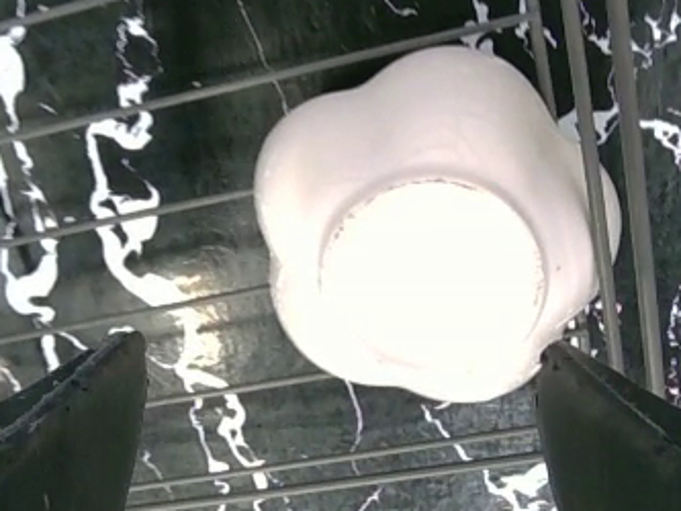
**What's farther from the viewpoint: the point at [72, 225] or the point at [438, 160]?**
The point at [72, 225] is the farther one.

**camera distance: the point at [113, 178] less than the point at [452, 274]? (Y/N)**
N

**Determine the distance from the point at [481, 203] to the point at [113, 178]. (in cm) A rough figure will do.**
Around 13 centimetres, point to point.

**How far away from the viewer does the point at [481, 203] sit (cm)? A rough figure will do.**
18 centimetres, roughly.

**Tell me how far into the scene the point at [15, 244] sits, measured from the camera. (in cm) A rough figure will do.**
The point at [15, 244] sits about 27 centimetres away.

